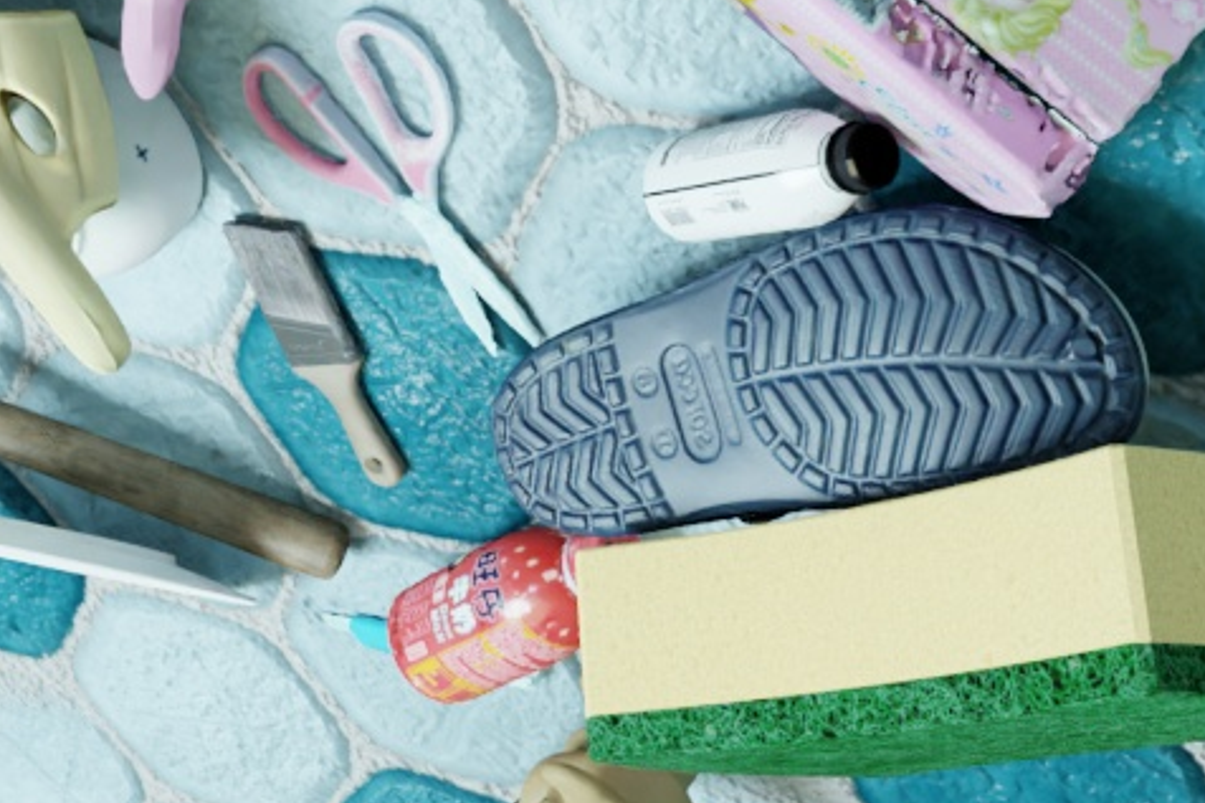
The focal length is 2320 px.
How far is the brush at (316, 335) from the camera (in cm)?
103.2
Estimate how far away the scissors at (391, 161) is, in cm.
94.0
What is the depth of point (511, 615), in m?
1.004
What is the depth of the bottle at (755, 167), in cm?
81.6
